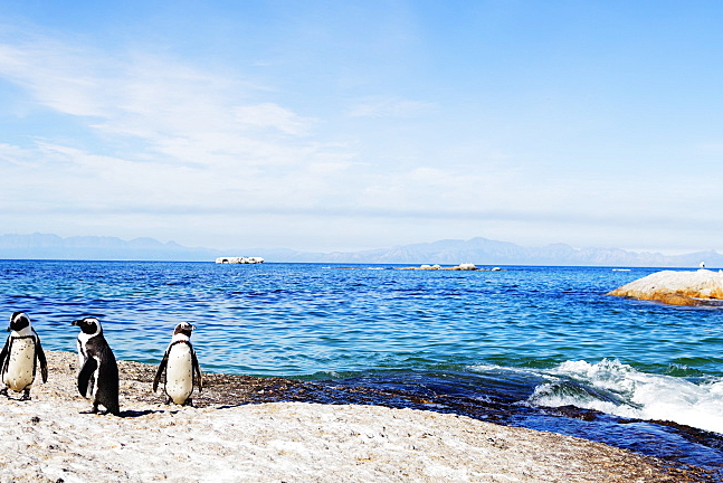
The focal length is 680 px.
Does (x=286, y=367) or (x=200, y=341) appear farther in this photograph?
(x=200, y=341)

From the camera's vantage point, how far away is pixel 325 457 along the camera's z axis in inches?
277

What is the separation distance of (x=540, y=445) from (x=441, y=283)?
5995 centimetres

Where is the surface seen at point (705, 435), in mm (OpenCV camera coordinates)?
(4933, 2776, 10238)

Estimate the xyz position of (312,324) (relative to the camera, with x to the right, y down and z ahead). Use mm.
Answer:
(-1769, 2959, 24490)

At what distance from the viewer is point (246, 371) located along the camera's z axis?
1483 centimetres

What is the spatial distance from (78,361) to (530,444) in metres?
8.81

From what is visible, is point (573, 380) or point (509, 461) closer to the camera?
point (509, 461)

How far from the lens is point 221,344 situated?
18.7 meters

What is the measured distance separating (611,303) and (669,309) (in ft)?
13.4

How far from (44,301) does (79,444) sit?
29.2 meters

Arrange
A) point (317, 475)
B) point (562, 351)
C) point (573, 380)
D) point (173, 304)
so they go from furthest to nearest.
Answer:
point (173, 304) → point (562, 351) → point (573, 380) → point (317, 475)

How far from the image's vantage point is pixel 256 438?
7.39 m

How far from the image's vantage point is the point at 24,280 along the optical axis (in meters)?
60.3

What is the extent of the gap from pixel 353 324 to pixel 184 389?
15742 mm

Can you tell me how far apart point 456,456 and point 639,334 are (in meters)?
17.0

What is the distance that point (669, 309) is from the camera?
32093 millimetres

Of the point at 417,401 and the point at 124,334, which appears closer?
the point at 417,401

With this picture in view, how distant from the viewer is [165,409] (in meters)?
8.97

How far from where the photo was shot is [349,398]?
1185cm

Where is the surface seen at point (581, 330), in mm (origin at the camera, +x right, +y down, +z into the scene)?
(7574, 3053, 24187)

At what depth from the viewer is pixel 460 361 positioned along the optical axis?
16732 millimetres

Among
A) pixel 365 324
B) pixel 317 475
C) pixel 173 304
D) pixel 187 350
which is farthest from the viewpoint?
pixel 173 304
